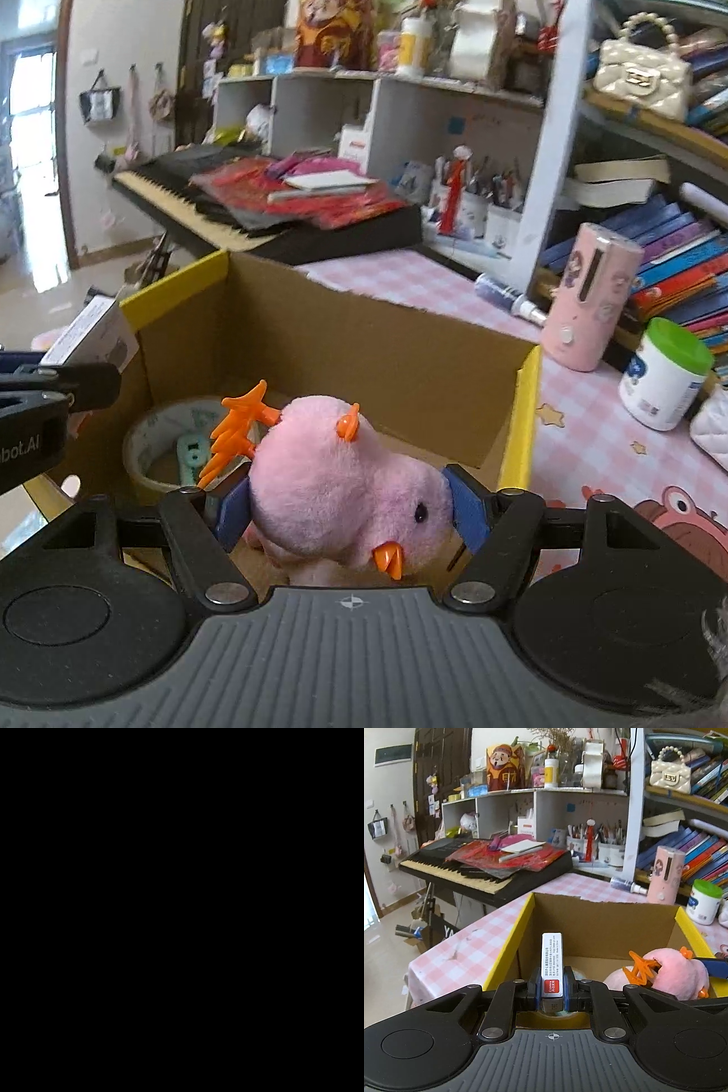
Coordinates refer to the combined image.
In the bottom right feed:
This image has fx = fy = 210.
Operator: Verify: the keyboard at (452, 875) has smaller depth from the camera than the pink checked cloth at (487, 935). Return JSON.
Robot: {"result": false}
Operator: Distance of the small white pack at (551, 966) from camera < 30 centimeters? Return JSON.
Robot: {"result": true}
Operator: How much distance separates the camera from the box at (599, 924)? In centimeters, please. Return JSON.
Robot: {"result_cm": 32.0}
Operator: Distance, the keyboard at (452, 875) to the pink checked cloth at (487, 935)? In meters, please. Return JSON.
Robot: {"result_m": 0.405}
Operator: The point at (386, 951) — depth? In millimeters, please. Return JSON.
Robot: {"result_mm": 1439}
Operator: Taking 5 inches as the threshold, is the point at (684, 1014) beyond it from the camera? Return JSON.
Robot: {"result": false}
